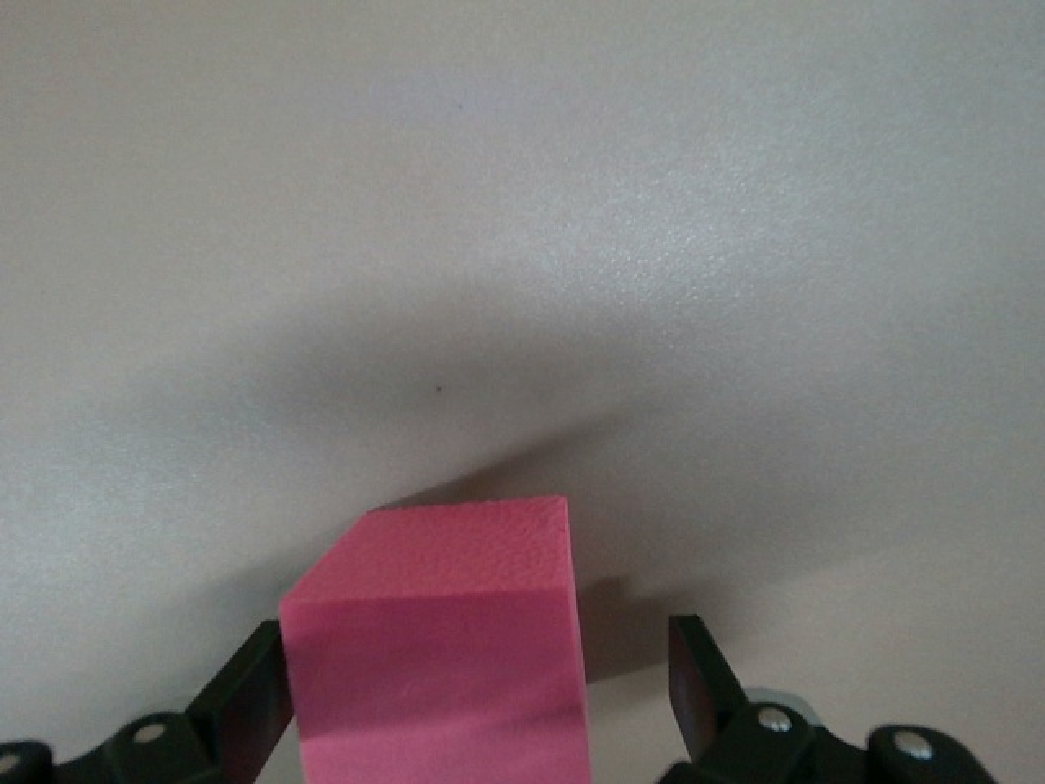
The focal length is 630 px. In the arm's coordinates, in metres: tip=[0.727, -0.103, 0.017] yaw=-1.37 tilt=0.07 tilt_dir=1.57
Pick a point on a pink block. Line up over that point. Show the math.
Pink block: at (436, 645)
Going straight down, the gripper lands at: (484, 624)
Error right in the picture ≈ -0.004 m
Error up in the picture ≈ 0.014 m (measured in the arm's xy plane; from this camera angle, the point appears below the landing spot)
Picture right, in the arm's axes = (cos(yaw), sin(yaw)) = (cos(-1.37), sin(-1.37)) = (0.199, -0.980)
Picture up, in the arm's axes = (-sin(yaw), cos(yaw)) = (0.980, 0.199)
Move = error right · picture right + error up · picture up = -0.004 · (0.199, -0.980) + 0.014 · (0.980, 0.199) = (0.013, 0.007) m
Goal = tip + move = (0.727, -0.103) + (0.013, 0.007) = (0.740, -0.096) m
Distance to move = √(0.013² + 0.007²) = 0.015 m
Already lined up (within 0.02 m)? 0.015 < 0.02, so yes
